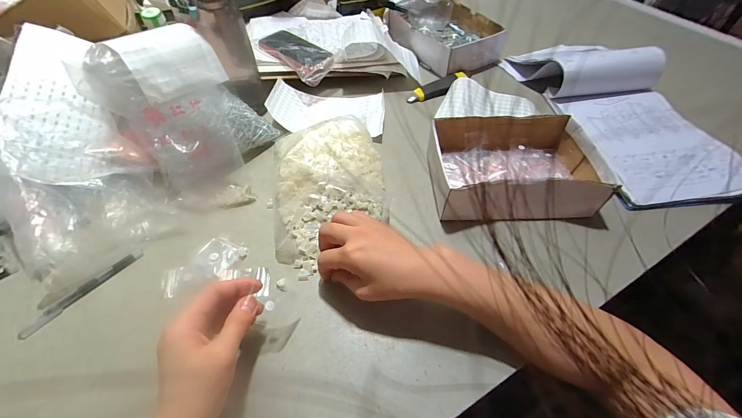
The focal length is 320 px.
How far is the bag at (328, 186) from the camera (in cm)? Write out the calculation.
Edges: (307, 127), (307, 278)
Actual size: about 21.6 cm
Apparent size = 278 - 127 = 151 px
Depth = focal length * actual size / apparent size = 320 * 21.6 / 151 = 45.8 cm
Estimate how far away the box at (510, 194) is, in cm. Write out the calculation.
Edges: (432, 189), (615, 186)
Actual size: about 27.8 cm
Apparent size = sqrt((615 - 432)^2 + (189 - 186)^2) = 183 px
Depth = focal length * actual size / apparent size = 320 * 27.8 / 183 = 48.6 cm
